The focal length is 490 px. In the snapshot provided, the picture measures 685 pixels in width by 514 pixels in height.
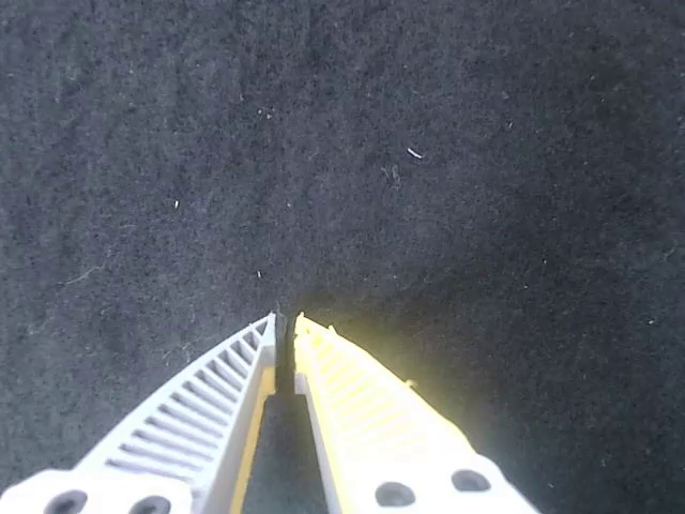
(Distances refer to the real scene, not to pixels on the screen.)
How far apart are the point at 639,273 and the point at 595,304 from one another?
0.047ft

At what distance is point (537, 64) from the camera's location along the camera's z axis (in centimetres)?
13.5

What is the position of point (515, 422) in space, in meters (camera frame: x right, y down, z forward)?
(0.049, 0.045, 0.129)

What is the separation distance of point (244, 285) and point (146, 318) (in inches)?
1.12

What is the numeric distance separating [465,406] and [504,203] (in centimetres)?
5.5

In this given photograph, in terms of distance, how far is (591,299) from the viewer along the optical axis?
0.130m

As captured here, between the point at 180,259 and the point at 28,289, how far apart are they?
1.70 inches

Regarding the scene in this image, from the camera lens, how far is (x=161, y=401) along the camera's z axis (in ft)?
0.295

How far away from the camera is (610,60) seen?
0.440 ft

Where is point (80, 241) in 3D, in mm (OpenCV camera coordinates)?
(-70, -2, 136)

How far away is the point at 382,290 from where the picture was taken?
13.2cm

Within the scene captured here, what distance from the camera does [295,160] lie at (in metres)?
0.135

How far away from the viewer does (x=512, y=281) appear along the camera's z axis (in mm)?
131

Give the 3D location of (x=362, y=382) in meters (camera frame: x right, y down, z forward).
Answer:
(0.006, 0.027, 0.097)

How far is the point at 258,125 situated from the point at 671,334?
0.410ft

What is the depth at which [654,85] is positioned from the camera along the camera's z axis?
0.133 m

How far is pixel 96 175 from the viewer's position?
137 millimetres

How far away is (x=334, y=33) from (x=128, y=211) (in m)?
0.076
